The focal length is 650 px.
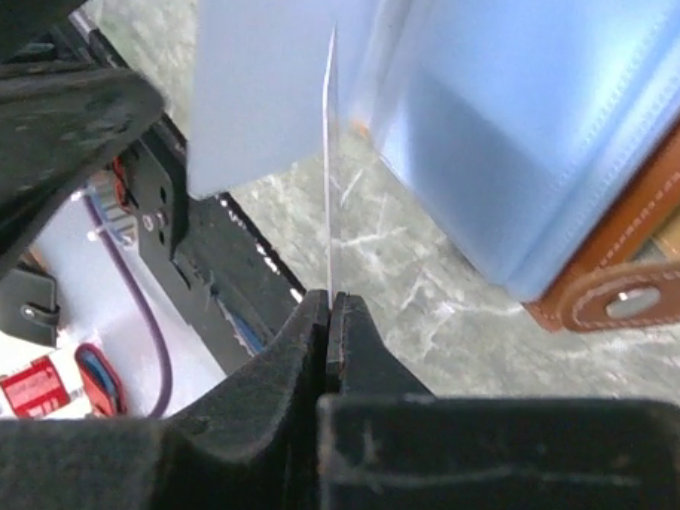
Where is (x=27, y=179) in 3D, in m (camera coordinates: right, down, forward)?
(-0.059, -0.014, 0.123)

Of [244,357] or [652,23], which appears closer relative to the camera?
[652,23]

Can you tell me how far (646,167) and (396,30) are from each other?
0.236 ft

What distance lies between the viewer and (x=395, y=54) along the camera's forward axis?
16.9 centimetres

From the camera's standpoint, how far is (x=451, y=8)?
0.149 metres

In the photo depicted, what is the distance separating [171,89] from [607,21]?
0.237 m

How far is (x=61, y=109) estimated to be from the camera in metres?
0.114

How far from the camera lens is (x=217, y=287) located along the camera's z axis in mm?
344

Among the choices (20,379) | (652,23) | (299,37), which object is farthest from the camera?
(20,379)

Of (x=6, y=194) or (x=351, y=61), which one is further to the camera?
(x=351, y=61)

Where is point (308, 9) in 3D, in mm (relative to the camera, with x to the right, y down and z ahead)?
(-8, -61, 157)

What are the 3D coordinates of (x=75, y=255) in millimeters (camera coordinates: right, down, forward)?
(-239, 0, 592)

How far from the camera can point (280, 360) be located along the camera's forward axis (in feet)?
0.329

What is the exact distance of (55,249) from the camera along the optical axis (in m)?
0.649

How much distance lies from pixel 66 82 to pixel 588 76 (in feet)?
0.325

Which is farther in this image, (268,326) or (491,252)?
(268,326)

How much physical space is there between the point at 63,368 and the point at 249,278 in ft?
1.554

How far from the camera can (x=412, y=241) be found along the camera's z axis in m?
0.210

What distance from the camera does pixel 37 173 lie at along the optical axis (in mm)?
123

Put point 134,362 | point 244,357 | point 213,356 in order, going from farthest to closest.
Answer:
point 134,362
point 213,356
point 244,357

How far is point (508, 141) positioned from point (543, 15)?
30mm

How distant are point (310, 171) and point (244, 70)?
84 millimetres

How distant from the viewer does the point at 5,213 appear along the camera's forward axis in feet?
0.415
